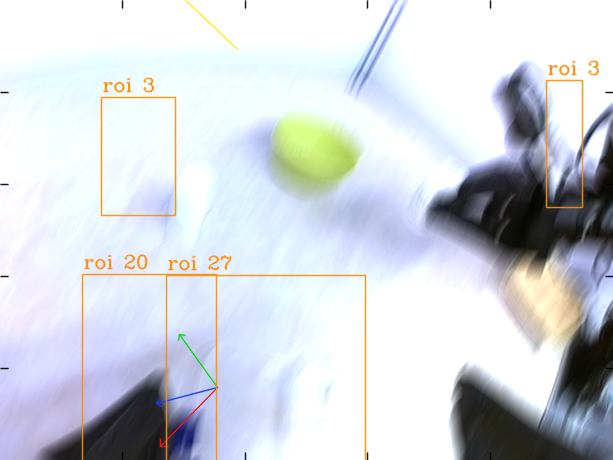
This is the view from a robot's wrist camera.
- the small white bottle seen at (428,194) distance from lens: 27.2 centimeters
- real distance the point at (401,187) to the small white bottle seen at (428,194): 23.3 centimeters
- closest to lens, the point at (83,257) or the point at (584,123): The point at (83,257)
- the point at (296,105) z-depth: 55.7 centimeters
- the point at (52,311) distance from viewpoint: 20.0 centimeters
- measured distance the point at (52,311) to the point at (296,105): 48.4 centimeters
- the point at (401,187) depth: 49.8 centimeters
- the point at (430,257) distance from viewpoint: 41.2 centimeters
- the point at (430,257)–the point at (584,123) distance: 44.4 centimeters
